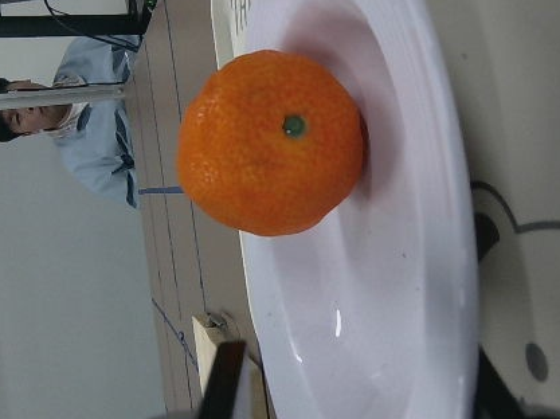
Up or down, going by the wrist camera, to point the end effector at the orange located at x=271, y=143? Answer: up
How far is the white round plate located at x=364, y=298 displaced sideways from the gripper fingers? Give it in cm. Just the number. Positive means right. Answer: 1.4
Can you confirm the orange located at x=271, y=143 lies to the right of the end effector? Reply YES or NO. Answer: NO
